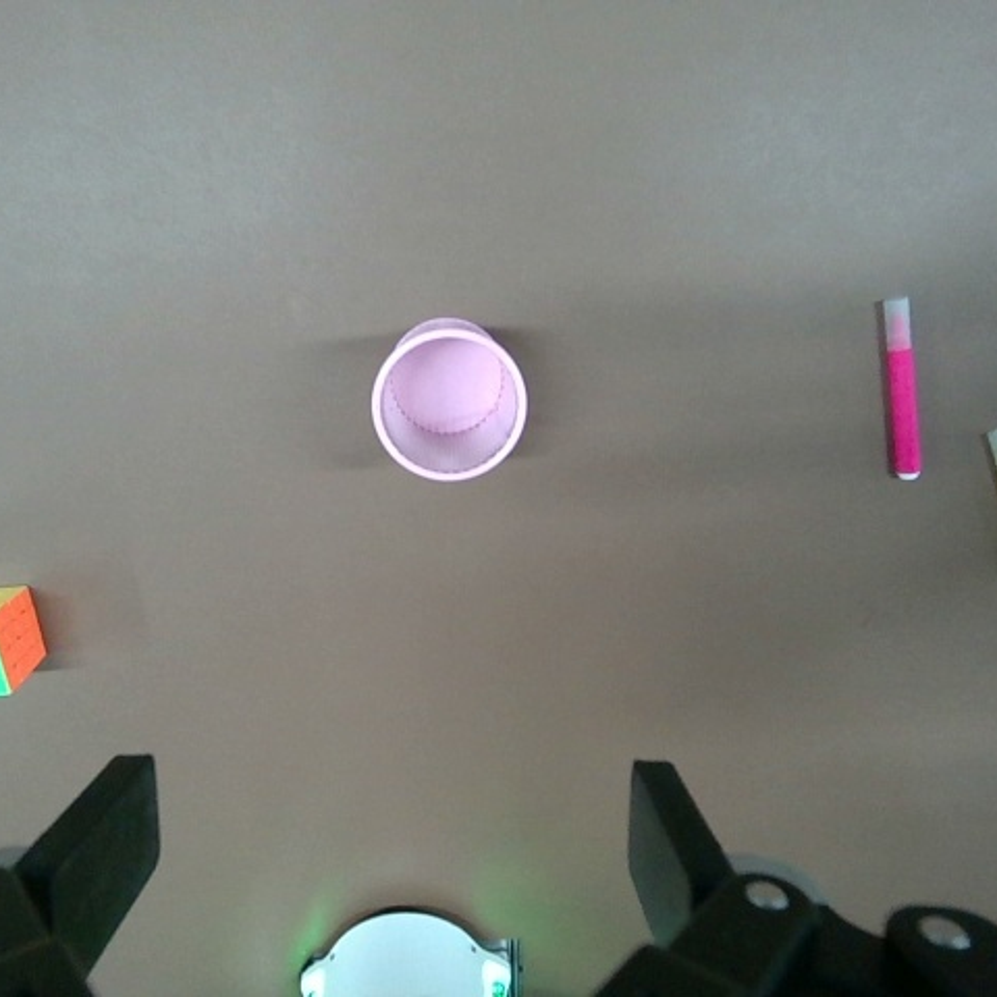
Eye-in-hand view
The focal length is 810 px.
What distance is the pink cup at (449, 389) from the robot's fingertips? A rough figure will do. ~42 centimetres
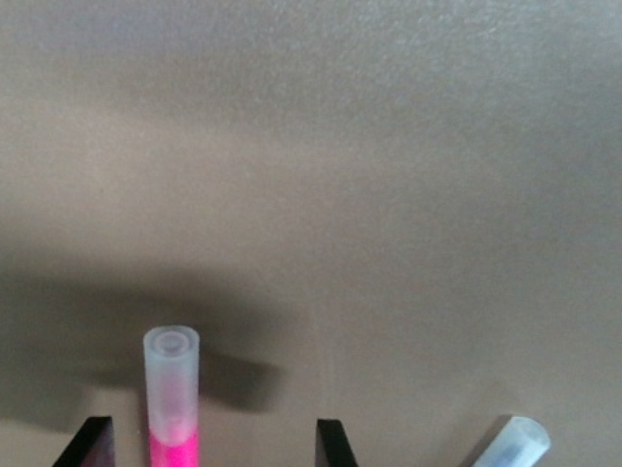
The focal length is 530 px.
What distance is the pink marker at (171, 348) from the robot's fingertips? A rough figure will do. ~5 centimetres
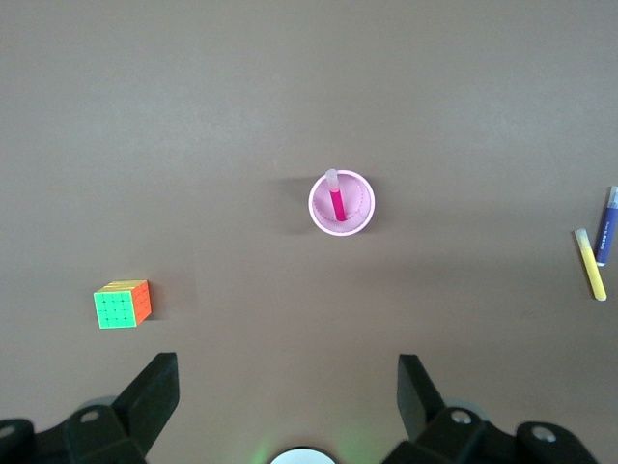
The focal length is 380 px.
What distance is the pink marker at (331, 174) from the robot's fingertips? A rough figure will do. ~36 centimetres
